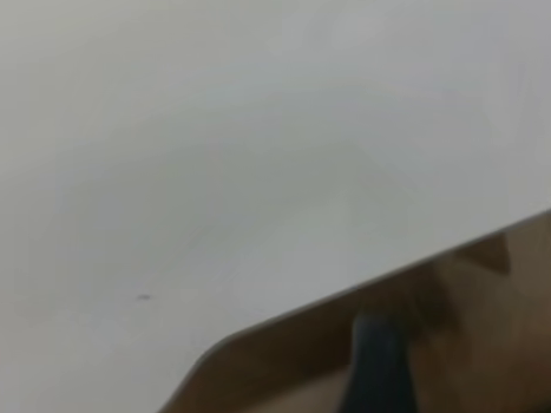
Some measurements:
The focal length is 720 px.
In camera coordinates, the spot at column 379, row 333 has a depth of 12 cm.
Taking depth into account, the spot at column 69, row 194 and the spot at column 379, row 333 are 30 cm apart.
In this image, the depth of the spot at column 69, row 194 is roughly 39 cm.
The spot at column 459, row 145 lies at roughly 40 cm from the camera.
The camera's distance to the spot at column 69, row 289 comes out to 37 cm.
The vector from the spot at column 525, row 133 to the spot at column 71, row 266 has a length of 26 cm.
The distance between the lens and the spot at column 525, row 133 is 41 cm.
